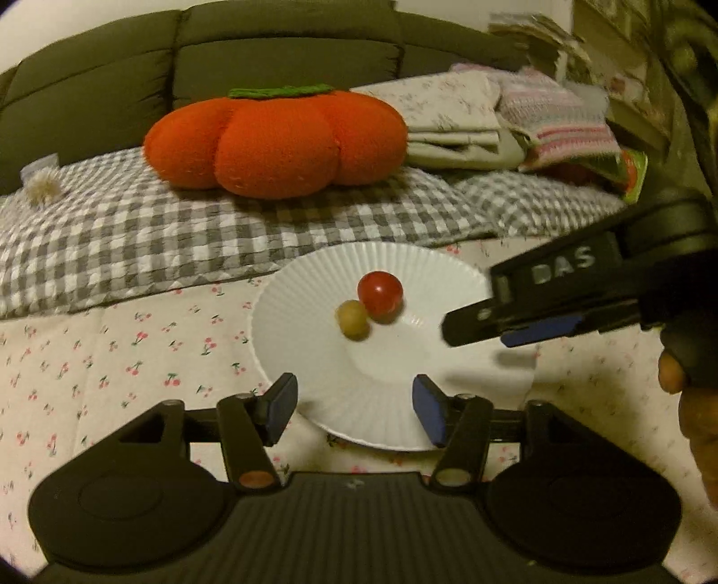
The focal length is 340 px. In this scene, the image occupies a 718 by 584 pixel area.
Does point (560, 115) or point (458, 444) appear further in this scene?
point (560, 115)

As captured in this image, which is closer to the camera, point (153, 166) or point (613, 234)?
point (613, 234)

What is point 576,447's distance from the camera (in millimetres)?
62

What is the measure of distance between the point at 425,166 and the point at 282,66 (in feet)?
1.46

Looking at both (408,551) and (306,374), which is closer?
(408,551)

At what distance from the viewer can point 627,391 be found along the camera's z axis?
22.9cm

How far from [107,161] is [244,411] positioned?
2.313 ft

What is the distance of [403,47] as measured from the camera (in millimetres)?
713

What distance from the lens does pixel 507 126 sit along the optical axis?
0.52m

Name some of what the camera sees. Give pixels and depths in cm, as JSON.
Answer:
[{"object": "cherry-print cloth", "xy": [112, 360], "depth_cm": 22.8}, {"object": "checked blanket", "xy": [180, 234], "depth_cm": 30.0}, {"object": "small yellow-green fruit", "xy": [353, 318], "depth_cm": 25.6}, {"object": "large orange pumpkin cushion", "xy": [274, 139], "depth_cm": 28.8}, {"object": "small red fruit", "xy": [379, 290], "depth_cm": 26.3}, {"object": "white ribbed plate", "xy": [305, 288], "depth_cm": 27.3}]

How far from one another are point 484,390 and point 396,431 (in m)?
0.07

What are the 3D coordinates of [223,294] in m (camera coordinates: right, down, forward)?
(-0.124, -0.007, 0.300)

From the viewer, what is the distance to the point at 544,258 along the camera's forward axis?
0.09 metres

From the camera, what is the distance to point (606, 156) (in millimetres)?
506

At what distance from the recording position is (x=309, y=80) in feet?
2.19

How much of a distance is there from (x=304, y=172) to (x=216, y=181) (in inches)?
3.74

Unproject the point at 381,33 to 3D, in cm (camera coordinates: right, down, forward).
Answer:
(7.2, -70.5, 66.4)

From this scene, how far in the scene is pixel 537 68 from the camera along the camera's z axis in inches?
33.58
